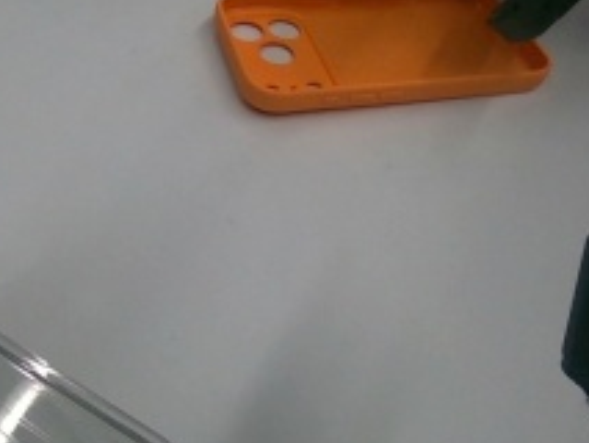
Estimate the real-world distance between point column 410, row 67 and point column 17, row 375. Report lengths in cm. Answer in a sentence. Going straight from point column 410, row 67 to point column 17, row 375 covers 22 cm.
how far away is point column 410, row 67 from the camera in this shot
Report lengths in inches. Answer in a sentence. The range from the camera to point column 410, row 67 is 11 in.
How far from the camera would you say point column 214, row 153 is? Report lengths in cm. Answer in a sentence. From the lens, point column 214, row 153 is about 24 cm away.
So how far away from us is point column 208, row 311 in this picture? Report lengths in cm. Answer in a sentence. The range from the camera to point column 208, row 311 is 20 cm.
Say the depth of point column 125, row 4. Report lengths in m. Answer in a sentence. The camera sees point column 125, row 4 at a depth of 0.29 m.
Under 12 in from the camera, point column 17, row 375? yes
